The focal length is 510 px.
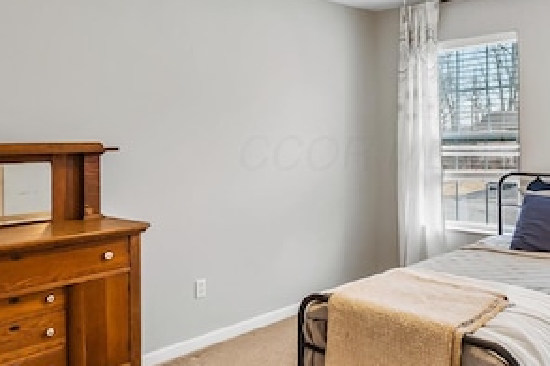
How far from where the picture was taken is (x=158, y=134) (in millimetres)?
3399

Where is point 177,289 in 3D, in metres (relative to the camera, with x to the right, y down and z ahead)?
(-0.59, 0.68, 3.53)

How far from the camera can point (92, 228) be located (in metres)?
2.73

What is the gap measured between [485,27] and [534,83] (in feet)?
2.07

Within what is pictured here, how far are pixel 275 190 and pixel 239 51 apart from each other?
108 centimetres

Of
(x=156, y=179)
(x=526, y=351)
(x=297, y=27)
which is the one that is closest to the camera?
(x=526, y=351)

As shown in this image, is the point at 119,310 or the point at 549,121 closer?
the point at 119,310

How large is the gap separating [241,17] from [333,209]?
1.75m

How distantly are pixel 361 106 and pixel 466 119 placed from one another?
96 cm

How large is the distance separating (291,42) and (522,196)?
2123mm

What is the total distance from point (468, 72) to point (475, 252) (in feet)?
5.57

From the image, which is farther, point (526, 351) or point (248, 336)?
point (248, 336)

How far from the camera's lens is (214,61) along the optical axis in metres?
3.61

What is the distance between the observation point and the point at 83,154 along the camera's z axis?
3.00 metres

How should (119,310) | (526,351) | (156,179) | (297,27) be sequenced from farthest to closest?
(297,27) → (156,179) → (119,310) → (526,351)

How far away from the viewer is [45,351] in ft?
8.46

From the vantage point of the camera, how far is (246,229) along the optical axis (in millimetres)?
3864

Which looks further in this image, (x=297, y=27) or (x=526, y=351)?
(x=297, y=27)

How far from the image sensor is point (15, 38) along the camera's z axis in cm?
292

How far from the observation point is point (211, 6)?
140 inches

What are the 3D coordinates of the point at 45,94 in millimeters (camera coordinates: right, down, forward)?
(-1210, -499, 3018)

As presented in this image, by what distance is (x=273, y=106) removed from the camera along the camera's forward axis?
3.95m

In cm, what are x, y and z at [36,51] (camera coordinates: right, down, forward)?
(-125, -73, 298)
